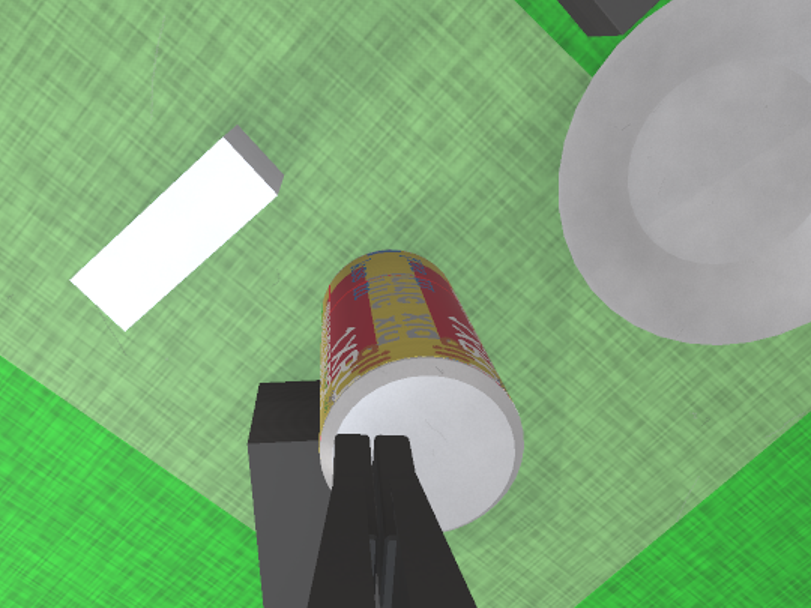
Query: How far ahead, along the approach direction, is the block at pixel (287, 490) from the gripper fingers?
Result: About 5.3 inches.
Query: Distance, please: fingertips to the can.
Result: About 2.9 inches.
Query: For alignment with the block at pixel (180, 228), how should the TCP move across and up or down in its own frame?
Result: Left by 2.7 inches; up by 0.3 inches.
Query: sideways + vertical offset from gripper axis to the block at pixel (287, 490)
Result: Left by 1.1 inches; down by 4.3 inches.
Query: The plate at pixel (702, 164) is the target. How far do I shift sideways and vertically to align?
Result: Right by 6.4 inches; up by 1.1 inches.
